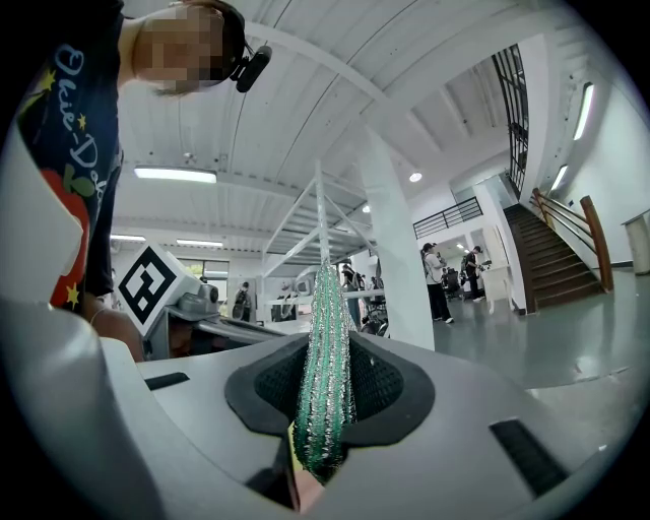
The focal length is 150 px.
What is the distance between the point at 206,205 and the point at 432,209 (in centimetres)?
754.3

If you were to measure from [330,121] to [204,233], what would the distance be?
370.1 cm

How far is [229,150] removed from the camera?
5.122ft

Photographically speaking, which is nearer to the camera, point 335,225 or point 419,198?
point 335,225

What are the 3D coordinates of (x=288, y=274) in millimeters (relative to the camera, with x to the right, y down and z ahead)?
(-678, 259, 2342)

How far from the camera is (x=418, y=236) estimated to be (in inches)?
240.10

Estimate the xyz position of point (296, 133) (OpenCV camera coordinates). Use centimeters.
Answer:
(-44.2, -152.6, 154.2)

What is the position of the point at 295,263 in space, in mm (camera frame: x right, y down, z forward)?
(-429, 61, 1739)

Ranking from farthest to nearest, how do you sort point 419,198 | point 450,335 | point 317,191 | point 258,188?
point 419,198, point 258,188, point 450,335, point 317,191

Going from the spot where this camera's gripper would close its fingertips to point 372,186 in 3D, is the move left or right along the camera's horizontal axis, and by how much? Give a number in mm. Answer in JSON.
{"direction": "right", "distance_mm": 343}

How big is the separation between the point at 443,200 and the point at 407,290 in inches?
255.79

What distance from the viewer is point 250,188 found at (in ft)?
6.88

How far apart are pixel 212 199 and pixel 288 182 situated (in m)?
1.60

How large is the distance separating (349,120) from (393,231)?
151.0cm

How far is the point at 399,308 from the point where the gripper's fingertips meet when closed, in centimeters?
98.8

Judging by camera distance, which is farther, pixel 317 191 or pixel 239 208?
pixel 239 208

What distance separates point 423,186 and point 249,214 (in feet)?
21.99

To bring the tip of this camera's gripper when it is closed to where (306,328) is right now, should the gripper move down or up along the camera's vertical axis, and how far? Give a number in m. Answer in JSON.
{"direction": "down", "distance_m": 0.874}

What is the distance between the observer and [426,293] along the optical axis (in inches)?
38.48

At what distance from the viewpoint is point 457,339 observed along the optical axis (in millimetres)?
1406

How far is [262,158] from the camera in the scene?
1.82 m

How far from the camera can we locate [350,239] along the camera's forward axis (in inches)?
47.10

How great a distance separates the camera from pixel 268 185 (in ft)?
7.40

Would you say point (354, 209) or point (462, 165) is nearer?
point (354, 209)

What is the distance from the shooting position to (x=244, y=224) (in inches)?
136.80

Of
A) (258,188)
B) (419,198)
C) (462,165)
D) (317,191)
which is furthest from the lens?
(419,198)

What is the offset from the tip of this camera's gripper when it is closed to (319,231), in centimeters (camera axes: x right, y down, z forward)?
(-7.2, -22.2, 82.7)
